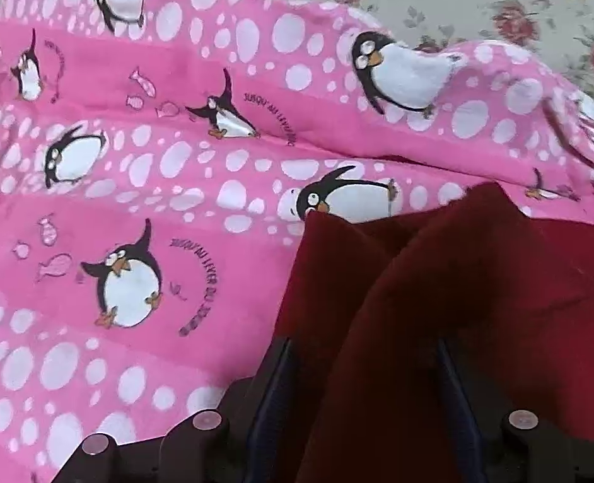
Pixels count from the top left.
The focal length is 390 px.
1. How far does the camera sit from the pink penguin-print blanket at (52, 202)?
205 millimeters or so.
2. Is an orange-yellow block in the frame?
Nope
